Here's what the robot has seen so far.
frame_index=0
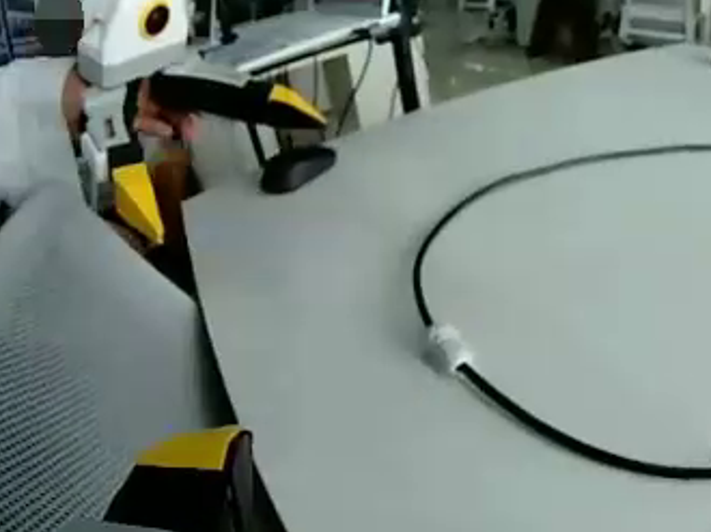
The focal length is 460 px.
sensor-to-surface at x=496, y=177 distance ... 446mm
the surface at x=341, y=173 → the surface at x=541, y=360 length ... 344mm
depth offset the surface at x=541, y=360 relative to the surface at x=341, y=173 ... -271mm
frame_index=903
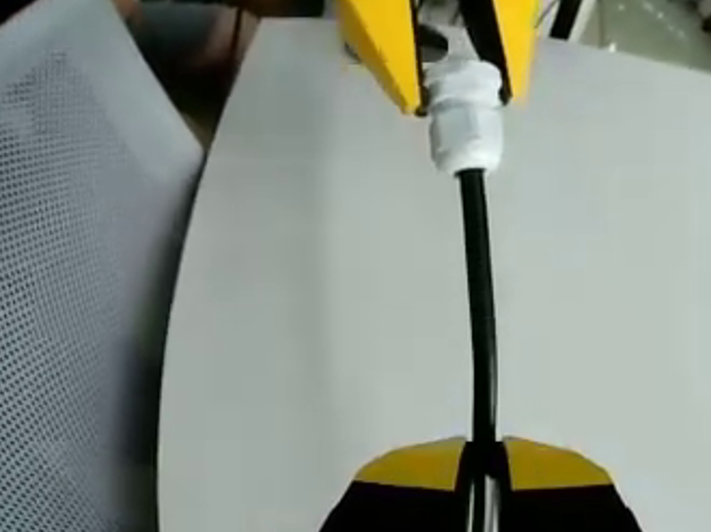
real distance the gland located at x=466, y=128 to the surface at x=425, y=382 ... 158mm
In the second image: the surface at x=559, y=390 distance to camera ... 229mm
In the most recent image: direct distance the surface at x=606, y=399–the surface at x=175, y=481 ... 235mm
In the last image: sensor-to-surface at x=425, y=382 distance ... 234mm
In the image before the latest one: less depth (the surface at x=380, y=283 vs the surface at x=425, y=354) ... The surface at x=425, y=354
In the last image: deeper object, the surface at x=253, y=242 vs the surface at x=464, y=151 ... The surface at x=253, y=242
